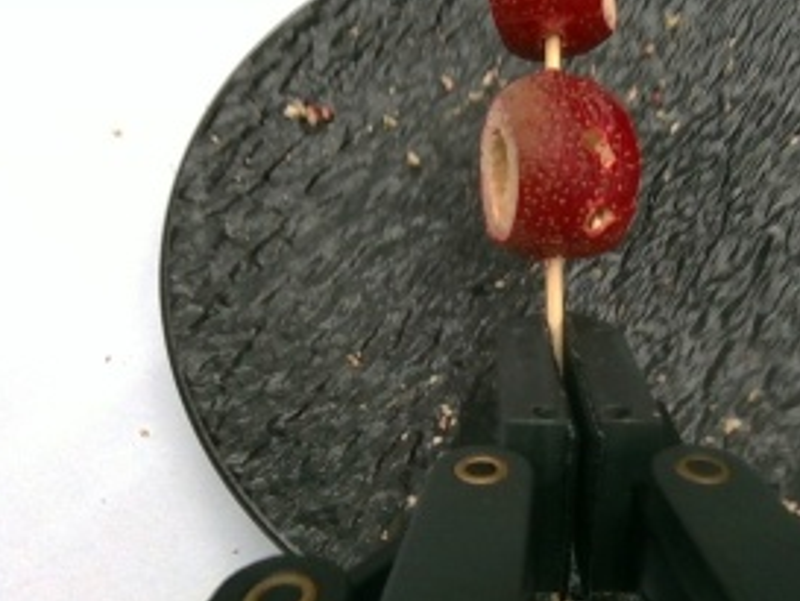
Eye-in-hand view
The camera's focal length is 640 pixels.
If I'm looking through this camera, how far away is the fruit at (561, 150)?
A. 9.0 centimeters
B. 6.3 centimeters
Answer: A.
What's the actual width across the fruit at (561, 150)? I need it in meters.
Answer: 0.025 meters.
